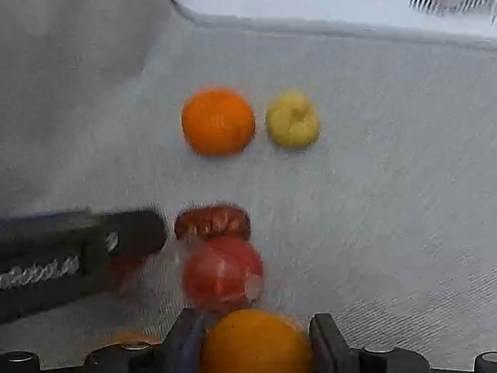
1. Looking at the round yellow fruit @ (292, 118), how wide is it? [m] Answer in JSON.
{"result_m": 0.026}
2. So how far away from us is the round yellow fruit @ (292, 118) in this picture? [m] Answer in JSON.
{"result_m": 0.254}
